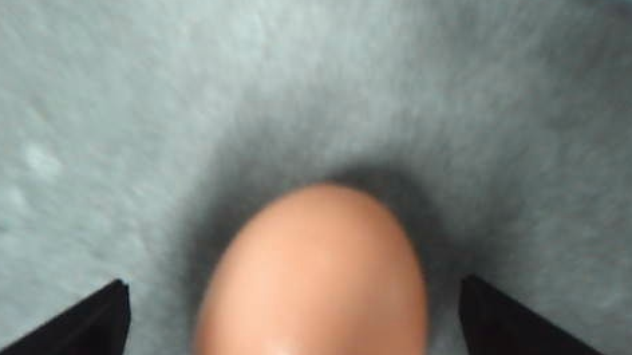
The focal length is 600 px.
What is the current distance between the fingertips and the egg at 312,330 (millimeters)? Leave out the unit.
17

